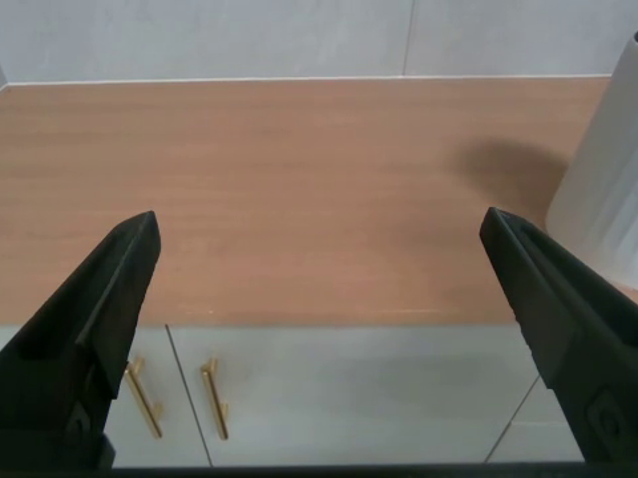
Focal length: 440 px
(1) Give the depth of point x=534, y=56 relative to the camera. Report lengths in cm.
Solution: 85.2
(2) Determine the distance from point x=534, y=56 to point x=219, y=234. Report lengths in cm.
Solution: 73.2
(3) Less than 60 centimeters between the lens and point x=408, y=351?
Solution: yes
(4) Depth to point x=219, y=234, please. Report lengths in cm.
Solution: 47.3
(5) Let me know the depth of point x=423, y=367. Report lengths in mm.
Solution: 461
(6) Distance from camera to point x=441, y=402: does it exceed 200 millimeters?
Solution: yes
